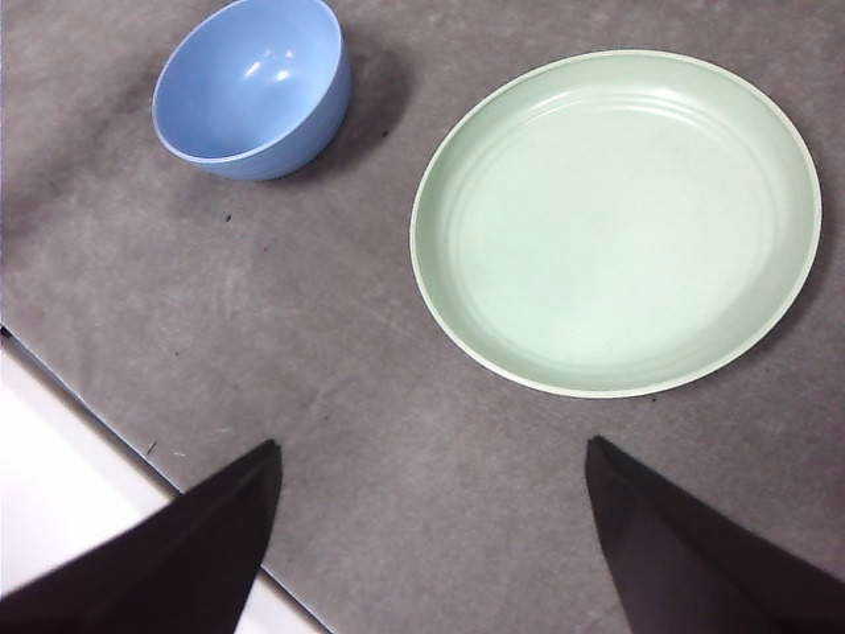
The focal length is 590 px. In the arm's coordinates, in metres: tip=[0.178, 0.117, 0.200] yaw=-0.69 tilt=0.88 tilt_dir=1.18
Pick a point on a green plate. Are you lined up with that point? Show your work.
Green plate: at (617, 218)
Going straight down, the gripper lands at: (560, 543)
Gap right in the image ~ 0.046 m
Gap up in the image ~ 0.165 m
Image right, in the arm's axes = (cos(yaw), sin(yaw)) = (cos(-0.69), sin(-0.69)) = (0.771, -0.637)
Image up, in the arm's axes = (-sin(yaw), cos(yaw)) = (0.637, 0.771)
Move = gap right * image right + gap up * image up = 0.046 * (0.771, -0.637) + 0.165 * (0.637, 0.771) = (0.141, 0.098) m
Goal = tip + move = (0.178, 0.117) + (0.141, 0.098) = (0.319, 0.215) m
Distance to move = sqrt(0.141**2 + 0.098**2) = 0.172 m
Lined up (within 0.02 m)? 0.172 >= 0.02, so no
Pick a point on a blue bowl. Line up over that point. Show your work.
Blue bowl: at (251, 99)
Going straight down, the gripper lands at: (560, 543)
Gap right in the image ~ -0.198 m
Gap up in the image ~ 0.309 m
Image right, in the arm's axes = (cos(yaw), sin(yaw)) = (cos(-0.69), sin(-0.69)) = (0.771, -0.637)
Image up, in the arm's axes = (-sin(yaw), cos(yaw)) = (0.637, 0.771)
Move = gap right * image right + gap up * image up = -0.198 * (0.771, -0.637) + 0.309 * (0.637, 0.771) = (0.044, 0.364) m
Goal = tip + move = (0.178, 0.117) + (0.044, 0.364) = (0.222, 0.481) m
Distance to move = sqrt(0.044**2 + 0.364**2) = 0.367 m
Already lined up (within 0.02 m)? 0.367 >= 0.02, so no
